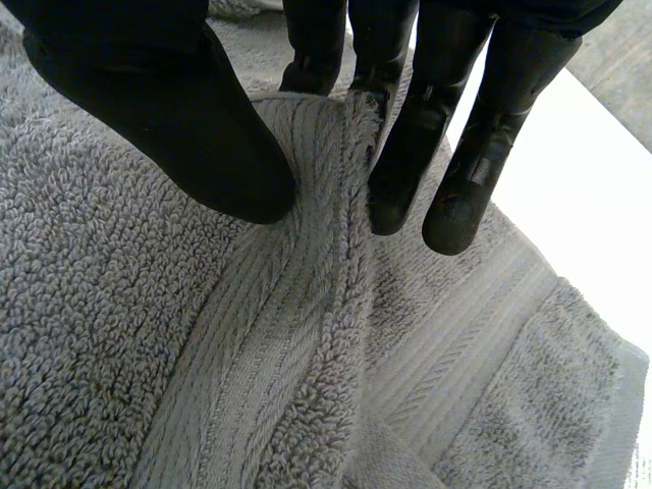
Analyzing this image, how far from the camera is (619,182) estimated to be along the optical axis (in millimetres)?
470

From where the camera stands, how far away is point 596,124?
521 millimetres

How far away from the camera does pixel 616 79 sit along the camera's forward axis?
0.556 meters

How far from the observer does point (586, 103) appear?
0.539 metres

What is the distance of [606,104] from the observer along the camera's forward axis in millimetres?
569

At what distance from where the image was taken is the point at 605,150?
495 mm

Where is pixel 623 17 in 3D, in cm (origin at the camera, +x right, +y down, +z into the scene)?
(40.7, -30.1, 53.7)

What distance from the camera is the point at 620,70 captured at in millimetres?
551

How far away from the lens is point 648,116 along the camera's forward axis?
0.538 metres

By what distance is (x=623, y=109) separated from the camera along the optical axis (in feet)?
1.823
